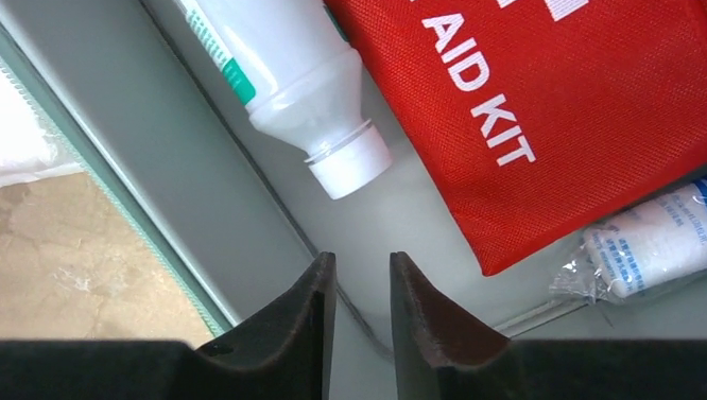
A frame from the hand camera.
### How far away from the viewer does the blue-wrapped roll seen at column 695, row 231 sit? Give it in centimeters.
15.6 centimeters.

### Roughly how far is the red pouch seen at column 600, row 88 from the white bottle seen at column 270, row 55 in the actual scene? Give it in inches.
4.3 inches.

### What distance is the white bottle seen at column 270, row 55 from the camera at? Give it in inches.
5.9 inches.

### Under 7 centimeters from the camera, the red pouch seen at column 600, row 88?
No.

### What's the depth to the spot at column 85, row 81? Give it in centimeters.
13.7 centimeters.

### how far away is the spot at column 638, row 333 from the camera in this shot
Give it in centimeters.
16.8 centimeters.

